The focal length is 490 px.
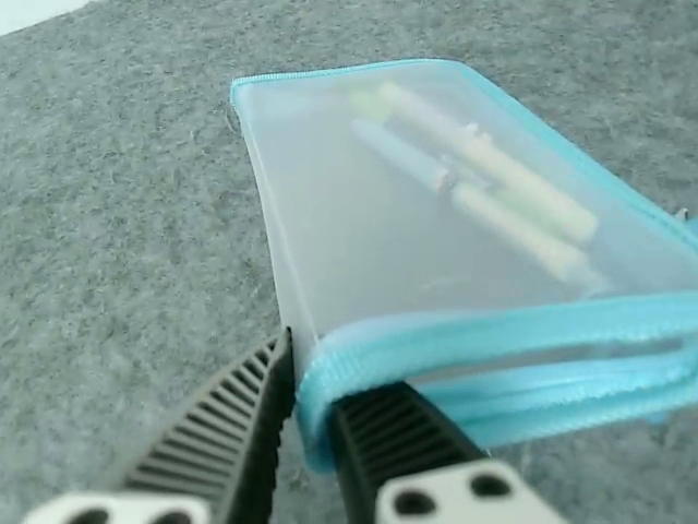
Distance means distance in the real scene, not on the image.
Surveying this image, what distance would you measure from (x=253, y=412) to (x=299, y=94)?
0.186m

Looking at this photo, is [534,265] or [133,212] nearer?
[534,265]

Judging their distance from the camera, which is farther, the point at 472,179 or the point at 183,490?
the point at 472,179

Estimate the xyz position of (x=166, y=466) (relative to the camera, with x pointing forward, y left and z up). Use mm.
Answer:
(81, 30, -33)

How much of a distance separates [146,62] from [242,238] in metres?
0.144

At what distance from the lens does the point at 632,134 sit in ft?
0.697

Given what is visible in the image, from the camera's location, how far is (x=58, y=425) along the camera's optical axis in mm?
186

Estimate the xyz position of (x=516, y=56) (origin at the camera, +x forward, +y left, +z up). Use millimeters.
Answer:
(249, -85, 105)

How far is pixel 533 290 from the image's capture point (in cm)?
17.0

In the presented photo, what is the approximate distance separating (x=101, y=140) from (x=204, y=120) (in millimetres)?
54

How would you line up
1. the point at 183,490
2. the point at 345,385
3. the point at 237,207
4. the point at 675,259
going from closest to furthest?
the point at 183,490, the point at 345,385, the point at 675,259, the point at 237,207

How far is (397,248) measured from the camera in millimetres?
187

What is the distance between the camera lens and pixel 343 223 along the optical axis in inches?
7.64

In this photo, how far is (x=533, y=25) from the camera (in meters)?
0.257

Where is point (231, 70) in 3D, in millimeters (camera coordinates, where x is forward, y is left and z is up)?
(274, 65, 108)

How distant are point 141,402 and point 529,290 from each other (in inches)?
5.82

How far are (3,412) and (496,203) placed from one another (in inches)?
8.19

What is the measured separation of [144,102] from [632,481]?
0.913 feet

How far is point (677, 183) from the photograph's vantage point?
7.86 inches

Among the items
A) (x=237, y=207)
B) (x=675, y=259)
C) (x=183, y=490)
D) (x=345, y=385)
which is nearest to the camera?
(x=183, y=490)

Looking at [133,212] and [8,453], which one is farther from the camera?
[133,212]

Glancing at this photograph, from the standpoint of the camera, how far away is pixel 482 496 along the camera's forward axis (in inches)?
2.85

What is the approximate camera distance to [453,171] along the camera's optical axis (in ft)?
0.662
